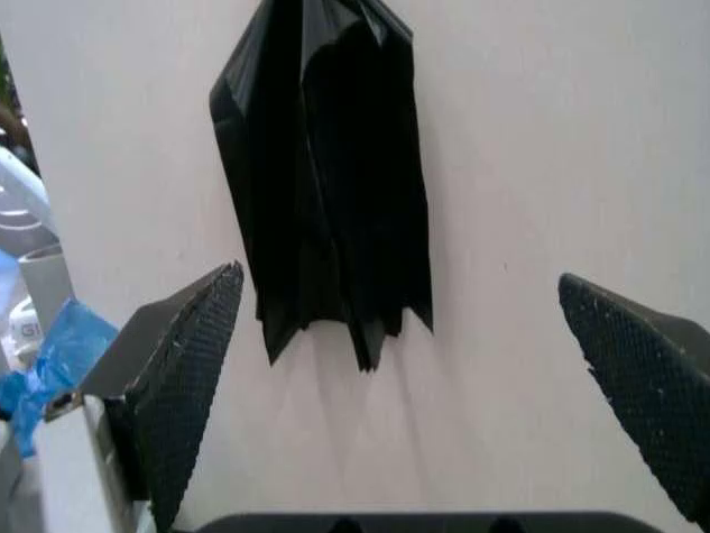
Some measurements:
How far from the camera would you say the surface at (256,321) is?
About 59 centimetres from the camera.
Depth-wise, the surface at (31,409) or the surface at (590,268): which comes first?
The surface at (590,268) sits closer.
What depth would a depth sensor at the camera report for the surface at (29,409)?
Estimated at 59 centimetres.
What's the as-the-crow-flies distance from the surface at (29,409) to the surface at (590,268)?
About 85 centimetres, straight-line.
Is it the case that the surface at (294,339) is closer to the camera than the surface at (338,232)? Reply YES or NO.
NO
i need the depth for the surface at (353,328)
Maybe 41 centimetres.
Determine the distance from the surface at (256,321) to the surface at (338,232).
~26 centimetres
